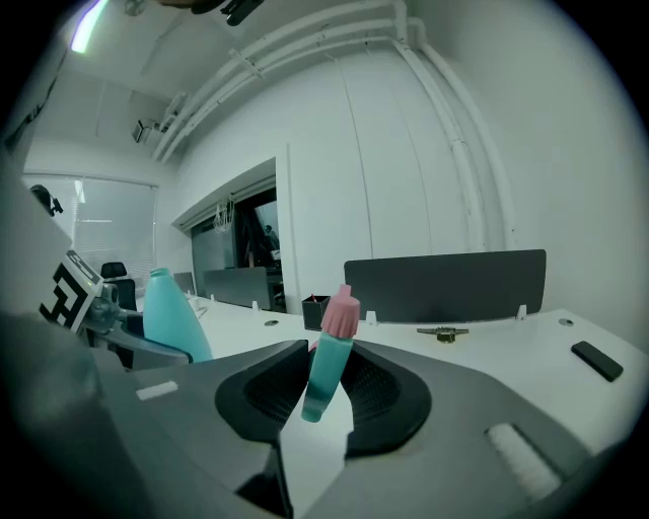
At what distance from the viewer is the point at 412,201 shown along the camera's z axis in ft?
2.183

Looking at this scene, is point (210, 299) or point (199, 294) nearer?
point (210, 299)

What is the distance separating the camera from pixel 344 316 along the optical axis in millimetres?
77

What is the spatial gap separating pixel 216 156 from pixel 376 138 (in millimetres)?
1516

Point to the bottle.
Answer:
(173, 315)

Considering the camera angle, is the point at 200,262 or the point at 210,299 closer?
the point at 210,299

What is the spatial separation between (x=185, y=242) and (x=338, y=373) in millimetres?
2955

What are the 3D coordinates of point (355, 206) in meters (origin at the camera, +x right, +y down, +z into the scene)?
(0.161, -0.281, 0.769)

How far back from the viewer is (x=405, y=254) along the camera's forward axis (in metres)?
0.702

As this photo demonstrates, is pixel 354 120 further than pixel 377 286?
Yes

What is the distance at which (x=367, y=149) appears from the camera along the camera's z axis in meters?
0.712

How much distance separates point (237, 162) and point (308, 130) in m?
0.674

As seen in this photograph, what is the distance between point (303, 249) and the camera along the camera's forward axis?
898 mm

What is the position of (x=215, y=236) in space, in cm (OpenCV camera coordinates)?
(-140.7, -29.8, 172.1)

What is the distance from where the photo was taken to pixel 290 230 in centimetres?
89.9

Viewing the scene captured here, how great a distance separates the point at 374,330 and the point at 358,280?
0.191 metres

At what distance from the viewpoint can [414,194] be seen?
25.89 inches

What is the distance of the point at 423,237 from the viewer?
0.663m
